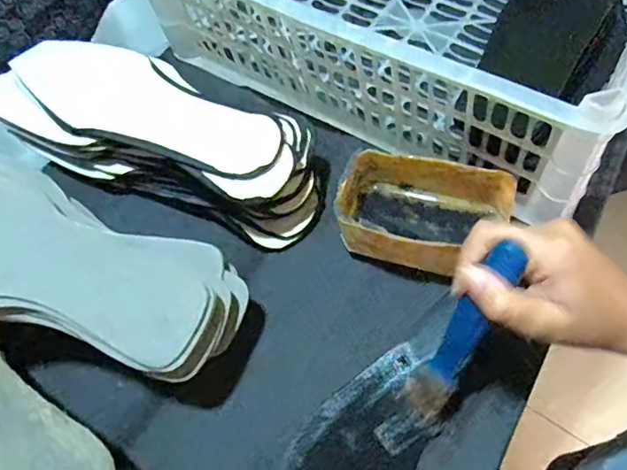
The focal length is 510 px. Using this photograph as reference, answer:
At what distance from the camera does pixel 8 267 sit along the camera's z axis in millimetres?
359

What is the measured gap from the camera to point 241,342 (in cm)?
40.7

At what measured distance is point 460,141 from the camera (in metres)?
0.384

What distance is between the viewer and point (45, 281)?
36.1 centimetres

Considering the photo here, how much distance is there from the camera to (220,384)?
39.1cm

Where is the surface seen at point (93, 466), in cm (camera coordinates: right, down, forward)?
(-12.7, 13.4, 33.5)

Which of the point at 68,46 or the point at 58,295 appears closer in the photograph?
the point at 58,295

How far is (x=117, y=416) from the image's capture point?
1.315ft

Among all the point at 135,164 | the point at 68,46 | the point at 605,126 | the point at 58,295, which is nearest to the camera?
the point at 605,126

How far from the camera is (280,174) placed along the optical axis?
38.0 centimetres

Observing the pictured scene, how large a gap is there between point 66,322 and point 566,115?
33.3 cm

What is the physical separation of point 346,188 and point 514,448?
95.9cm

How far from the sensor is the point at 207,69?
53.0 cm

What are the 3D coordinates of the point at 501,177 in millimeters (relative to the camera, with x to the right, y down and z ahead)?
(138, -43, 354)

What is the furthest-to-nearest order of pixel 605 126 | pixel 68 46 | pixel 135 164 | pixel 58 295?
pixel 68 46 → pixel 135 164 → pixel 58 295 → pixel 605 126

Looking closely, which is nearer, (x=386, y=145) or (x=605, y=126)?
(x=605, y=126)

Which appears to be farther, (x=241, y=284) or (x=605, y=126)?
(x=241, y=284)

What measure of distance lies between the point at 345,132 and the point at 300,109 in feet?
0.174

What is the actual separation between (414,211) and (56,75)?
0.344 metres

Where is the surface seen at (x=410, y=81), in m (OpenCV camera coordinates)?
(0.073, -0.114, 0.360)

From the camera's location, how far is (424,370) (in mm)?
322

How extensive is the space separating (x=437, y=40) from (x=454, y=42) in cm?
1.8

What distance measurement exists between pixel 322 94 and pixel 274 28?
7.6 centimetres
